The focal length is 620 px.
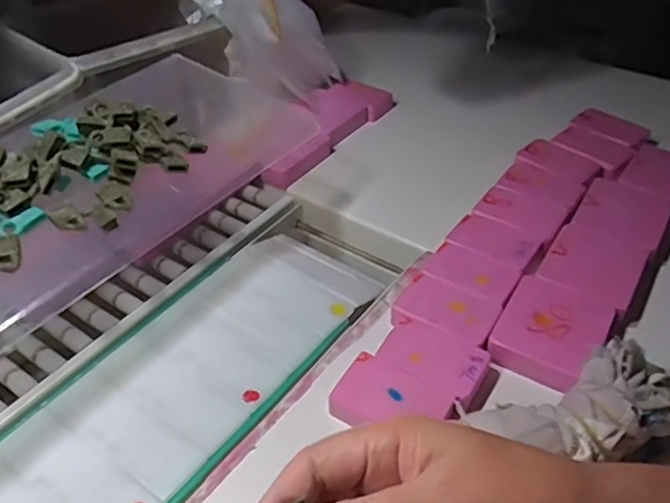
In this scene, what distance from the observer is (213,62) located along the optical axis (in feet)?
2.016

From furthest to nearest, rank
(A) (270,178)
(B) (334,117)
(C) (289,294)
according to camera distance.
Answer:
(B) (334,117)
(A) (270,178)
(C) (289,294)

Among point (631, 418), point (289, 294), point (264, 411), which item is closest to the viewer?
point (631, 418)

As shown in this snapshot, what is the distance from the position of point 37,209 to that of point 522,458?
32.0 centimetres

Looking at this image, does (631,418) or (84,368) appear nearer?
(631,418)

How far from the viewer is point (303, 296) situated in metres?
0.473

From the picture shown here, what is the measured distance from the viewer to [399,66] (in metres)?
0.832

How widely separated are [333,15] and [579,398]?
2.711 feet

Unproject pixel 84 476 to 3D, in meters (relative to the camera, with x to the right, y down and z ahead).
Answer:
(-0.147, 0.132, 0.365)

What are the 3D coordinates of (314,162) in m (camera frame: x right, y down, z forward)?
(-0.021, -0.088, 0.620)

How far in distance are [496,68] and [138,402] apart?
610 millimetres

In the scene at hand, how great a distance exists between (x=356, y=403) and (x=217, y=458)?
0.303 feet

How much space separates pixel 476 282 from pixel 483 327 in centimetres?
4.8

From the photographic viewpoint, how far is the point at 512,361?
1.393ft

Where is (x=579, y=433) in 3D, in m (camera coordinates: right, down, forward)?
(0.135, 0.100, 0.342)

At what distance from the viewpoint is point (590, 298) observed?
0.458 meters

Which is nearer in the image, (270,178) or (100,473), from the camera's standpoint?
(100,473)

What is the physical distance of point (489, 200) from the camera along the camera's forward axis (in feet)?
1.798

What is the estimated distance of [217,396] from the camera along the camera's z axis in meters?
0.409

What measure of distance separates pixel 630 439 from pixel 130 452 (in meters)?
0.291

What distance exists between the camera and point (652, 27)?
2.469ft

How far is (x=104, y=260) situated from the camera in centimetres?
50.8

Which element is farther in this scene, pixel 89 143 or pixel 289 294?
pixel 289 294
